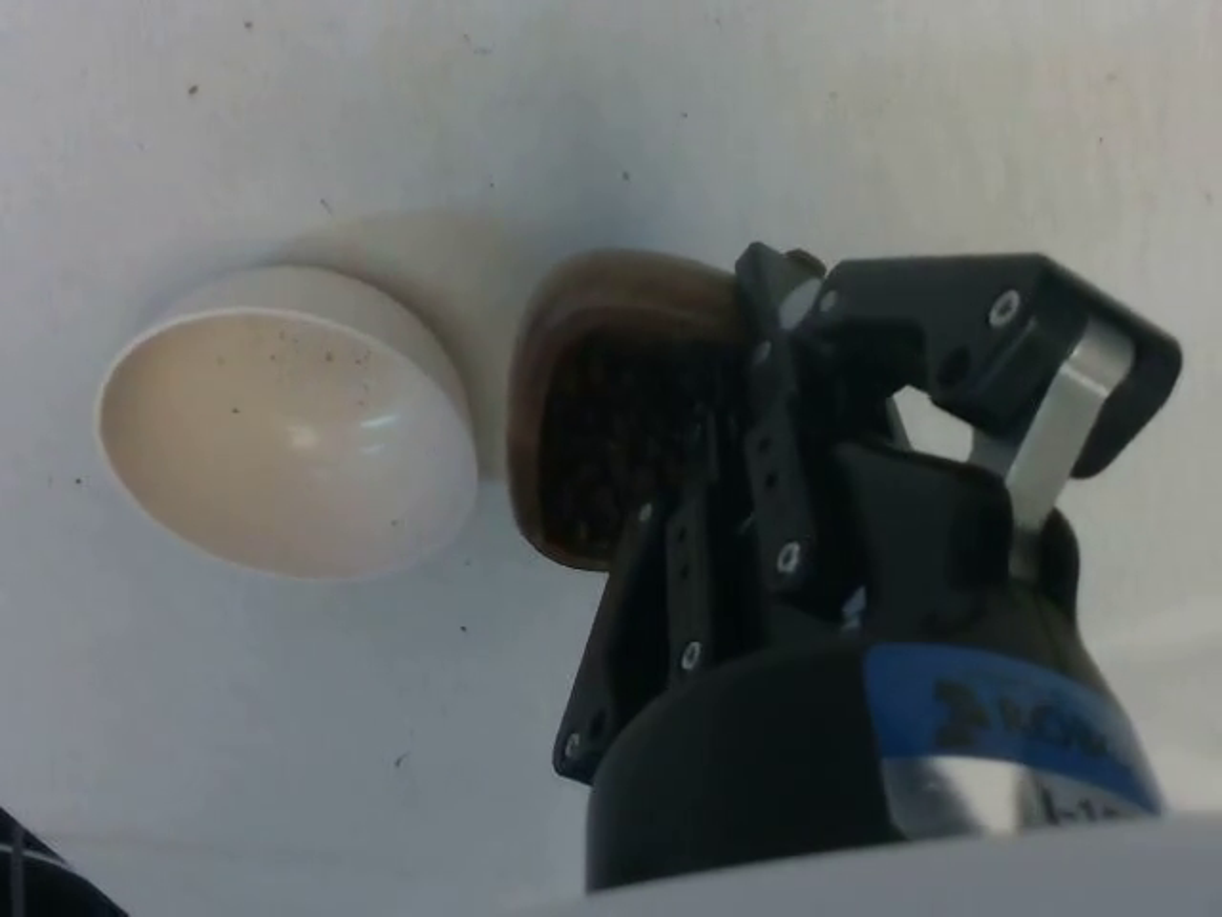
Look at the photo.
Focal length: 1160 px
the bowl broader than 61mm
=> yes
how far away is the bowl from the camera in this shot
Roughly is fine. Reply in plain English.
=> Its depth is about 424mm.
